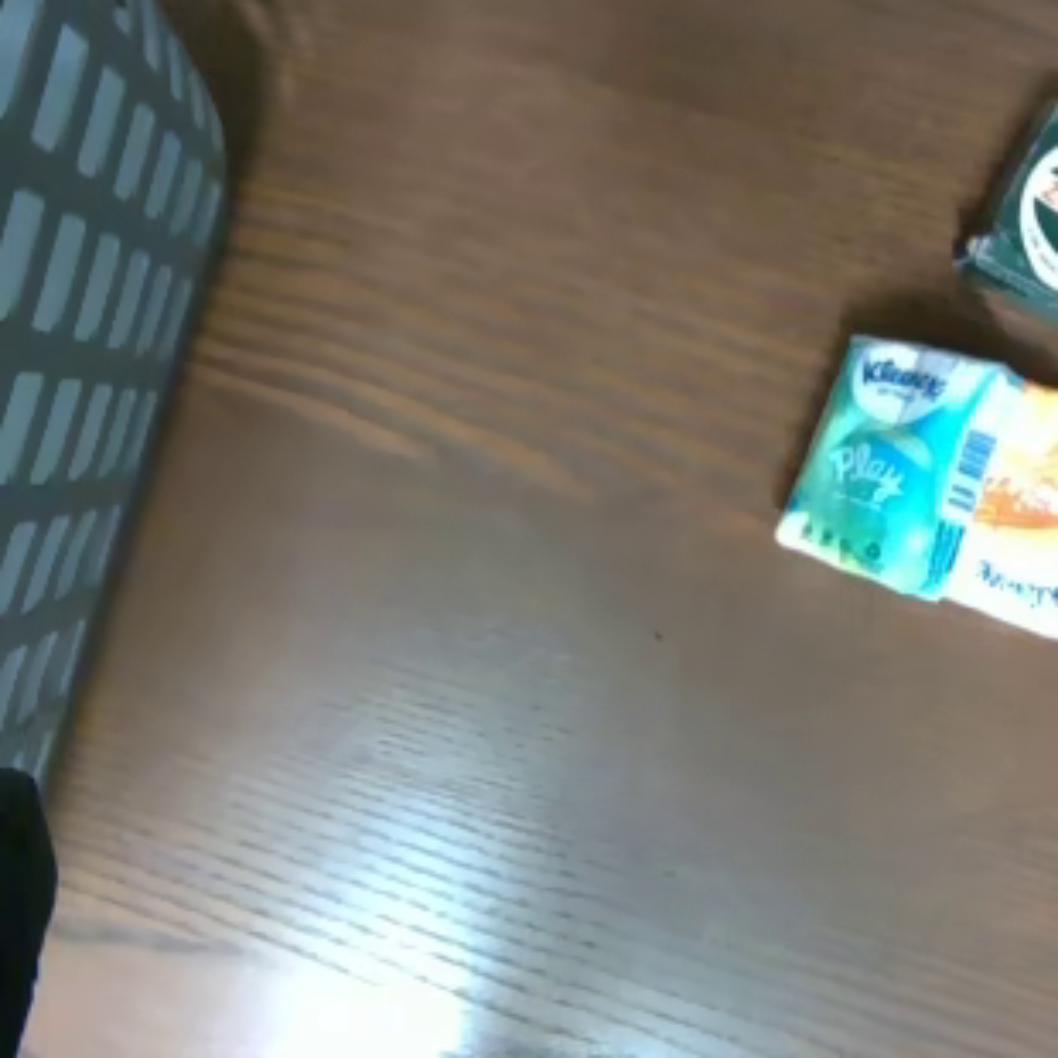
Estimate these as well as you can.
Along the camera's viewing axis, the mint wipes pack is 34.0 centimeters out.
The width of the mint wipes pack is 5.3 centimeters.
